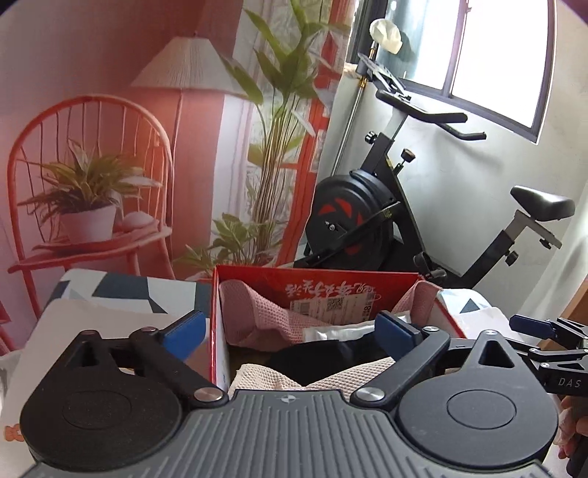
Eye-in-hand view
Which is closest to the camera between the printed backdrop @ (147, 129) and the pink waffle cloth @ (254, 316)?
the pink waffle cloth

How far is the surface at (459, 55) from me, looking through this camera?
approx. 907 mm

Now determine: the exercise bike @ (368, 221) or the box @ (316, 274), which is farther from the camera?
the exercise bike

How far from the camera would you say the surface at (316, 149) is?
approx. 847 mm

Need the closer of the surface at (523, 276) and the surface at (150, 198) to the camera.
the surface at (150, 198)

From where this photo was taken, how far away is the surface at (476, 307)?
approx. 565 mm

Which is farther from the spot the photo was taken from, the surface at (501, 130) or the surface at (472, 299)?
the surface at (501, 130)

